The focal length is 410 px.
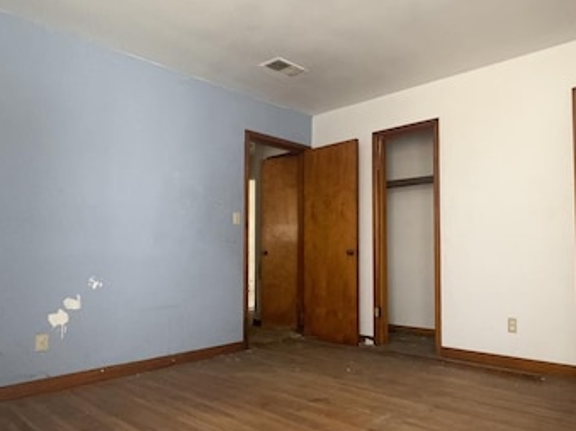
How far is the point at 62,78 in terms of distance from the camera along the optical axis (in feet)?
10.9

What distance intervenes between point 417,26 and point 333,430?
2.65 meters

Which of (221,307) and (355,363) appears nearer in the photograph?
(355,363)

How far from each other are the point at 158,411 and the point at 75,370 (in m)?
0.96

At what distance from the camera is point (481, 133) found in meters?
3.32

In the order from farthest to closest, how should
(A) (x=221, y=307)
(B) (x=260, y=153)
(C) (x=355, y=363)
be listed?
1. (B) (x=260, y=153)
2. (A) (x=221, y=307)
3. (C) (x=355, y=363)

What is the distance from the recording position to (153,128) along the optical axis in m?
3.73

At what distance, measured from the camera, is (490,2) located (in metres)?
2.48

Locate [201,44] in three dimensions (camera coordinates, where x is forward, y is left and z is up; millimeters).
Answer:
(3372, 600, 1283)

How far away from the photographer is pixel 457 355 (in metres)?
3.29

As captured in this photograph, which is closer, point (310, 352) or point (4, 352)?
point (4, 352)

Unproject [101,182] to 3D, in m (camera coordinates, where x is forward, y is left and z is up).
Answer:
(3.43, 1.35, 0.23)

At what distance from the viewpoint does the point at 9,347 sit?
297 centimetres

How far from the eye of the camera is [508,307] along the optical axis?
300 cm

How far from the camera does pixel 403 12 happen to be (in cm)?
269

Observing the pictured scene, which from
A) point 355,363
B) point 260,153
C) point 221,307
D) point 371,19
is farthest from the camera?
point 260,153

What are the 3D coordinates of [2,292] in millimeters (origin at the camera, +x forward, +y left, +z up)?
(2977, 1764, -513)

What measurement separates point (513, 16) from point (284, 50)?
5.50ft

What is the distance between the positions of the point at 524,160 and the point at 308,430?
255 centimetres

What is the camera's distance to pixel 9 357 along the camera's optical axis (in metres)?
2.96

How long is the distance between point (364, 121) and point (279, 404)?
297cm

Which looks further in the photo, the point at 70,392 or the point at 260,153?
the point at 260,153

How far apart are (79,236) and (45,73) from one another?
1.15m
